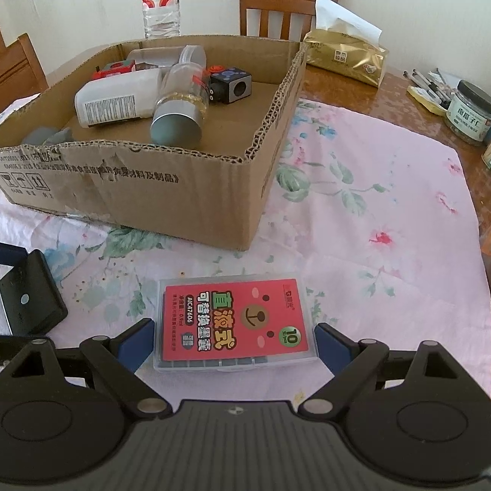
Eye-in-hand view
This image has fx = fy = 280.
Is the gold tissue pack's pixel x-coordinate less than half the image width?
no
To lose sight of the gold tissue pack as quickly as possible by panning, which way should the camera go, right or left?
left
